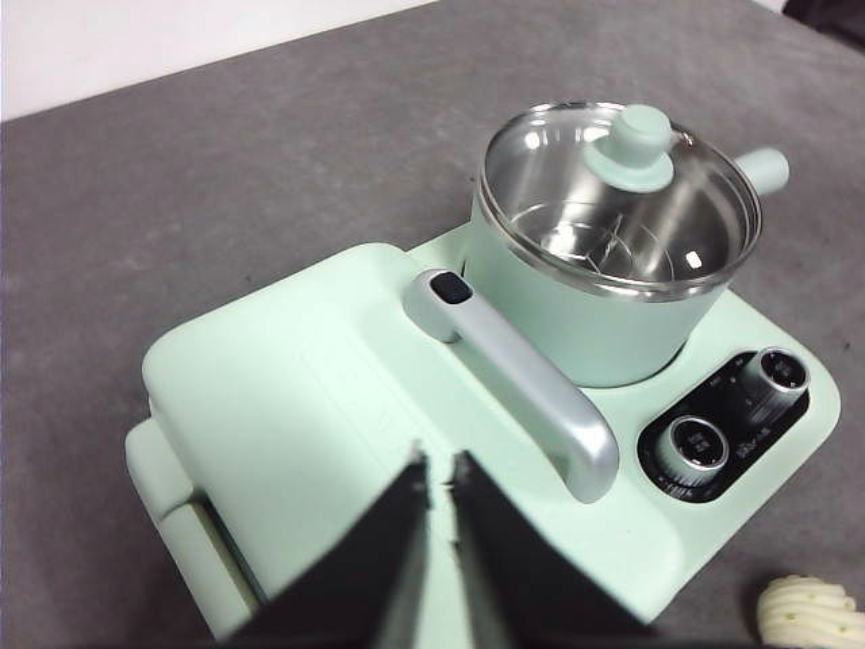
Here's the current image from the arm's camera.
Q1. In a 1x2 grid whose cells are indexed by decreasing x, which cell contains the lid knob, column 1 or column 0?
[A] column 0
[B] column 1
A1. A

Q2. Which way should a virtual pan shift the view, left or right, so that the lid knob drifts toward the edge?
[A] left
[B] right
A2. A

